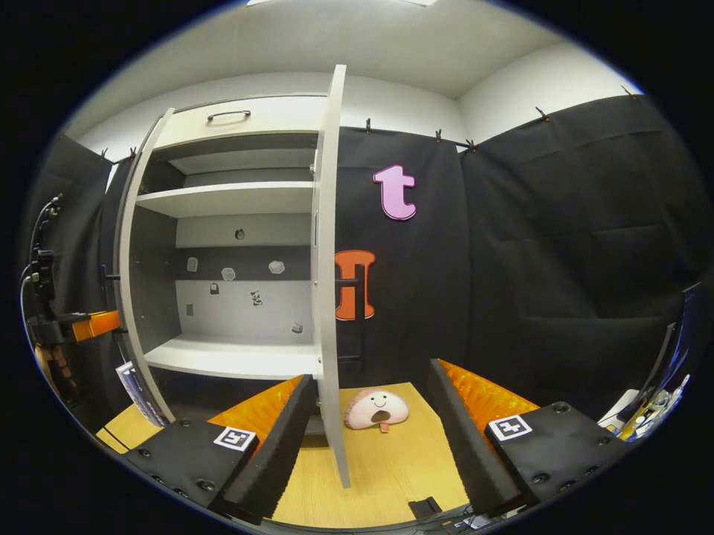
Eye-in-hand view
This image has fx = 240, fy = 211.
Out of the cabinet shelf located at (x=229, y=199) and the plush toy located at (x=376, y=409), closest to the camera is the cabinet shelf.
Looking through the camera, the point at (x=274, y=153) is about 14.4 inches away.
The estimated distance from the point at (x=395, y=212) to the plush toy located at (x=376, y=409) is 21.6 inches.
